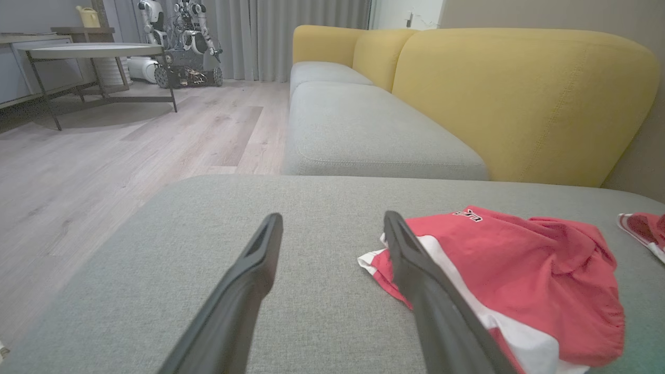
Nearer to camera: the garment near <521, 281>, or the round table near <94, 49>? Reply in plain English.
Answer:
Between the garment near <521, 281> and the round table near <94, 49>, the one more in the foreground is the garment.
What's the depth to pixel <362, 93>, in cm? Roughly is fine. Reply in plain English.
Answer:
The z-distance from the camera to pixel <362, 93> is 125 cm.
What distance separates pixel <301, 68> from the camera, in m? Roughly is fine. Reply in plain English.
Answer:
From the viewpoint of this photo, pixel <301, 68> is 2.18 m away.
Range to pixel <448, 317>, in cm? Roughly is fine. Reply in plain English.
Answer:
Along the camera's viewing axis, pixel <448, 317> is 6 cm out.
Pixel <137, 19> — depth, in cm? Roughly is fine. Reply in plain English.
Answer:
The z-distance from the camera to pixel <137, 19> is 292 cm.
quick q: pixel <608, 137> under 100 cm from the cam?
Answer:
Yes
